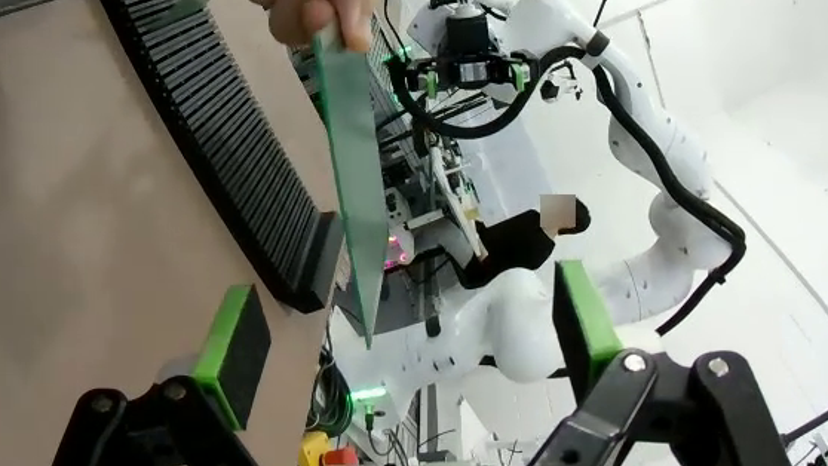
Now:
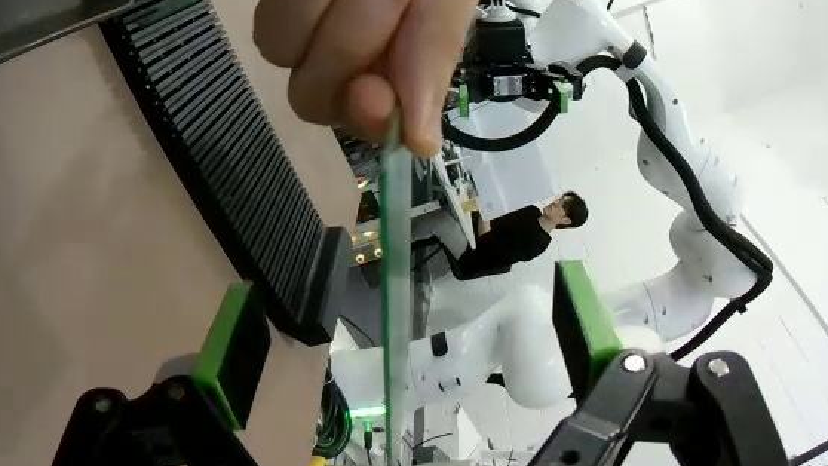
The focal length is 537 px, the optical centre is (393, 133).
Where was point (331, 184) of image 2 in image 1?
[326, 178]
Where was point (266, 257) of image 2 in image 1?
[263, 231]
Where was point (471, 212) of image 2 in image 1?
[474, 221]
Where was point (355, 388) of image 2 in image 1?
[355, 370]
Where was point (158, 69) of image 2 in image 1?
[165, 65]
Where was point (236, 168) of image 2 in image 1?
[236, 153]
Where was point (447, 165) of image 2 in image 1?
[448, 174]
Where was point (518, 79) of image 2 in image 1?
[482, 65]
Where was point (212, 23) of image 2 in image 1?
[212, 30]
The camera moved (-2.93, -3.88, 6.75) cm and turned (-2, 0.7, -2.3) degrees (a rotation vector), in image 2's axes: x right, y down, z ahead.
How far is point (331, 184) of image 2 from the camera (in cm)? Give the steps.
Match in image 1: (326, 178)
Lens distortion: small
With the camera's turn undone = (326, 178) rotated by (2, -0.7, 2.3) degrees = (318, 156)
Shift in y = 156 - 184 = -28 px
Pixels from centre = 156 - 133 = 23 px
Depth = (focal length * move down - pixels from centre * move ahead) / shift = (537 * (-3.88) - 23 * 6.75) / (-28) = (-2083.56 - 155.25) / (-28) = -2238.81 / (-28) = 80.0 cm
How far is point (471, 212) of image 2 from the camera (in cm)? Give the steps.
Match in image 1: (474, 221)
Lens distortion: small
With the camera's turn undone = (474, 221) rotated by (2, -0.7, 2.3) degrees = (464, 205)
Shift in x = 464 - 471 = -7 px, too small to triangulate
Estimated depth ~ 285.0 cm
